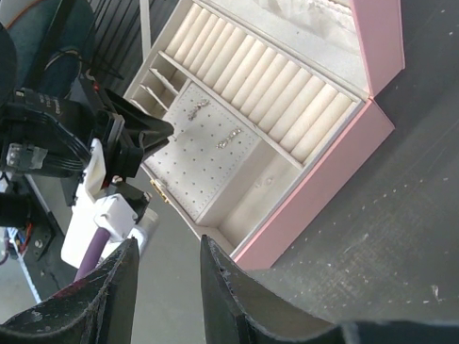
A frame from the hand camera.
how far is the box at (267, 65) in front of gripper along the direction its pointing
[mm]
213 mm
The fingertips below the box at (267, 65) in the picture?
yes
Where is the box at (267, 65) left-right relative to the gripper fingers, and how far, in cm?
8.2 cm to the right
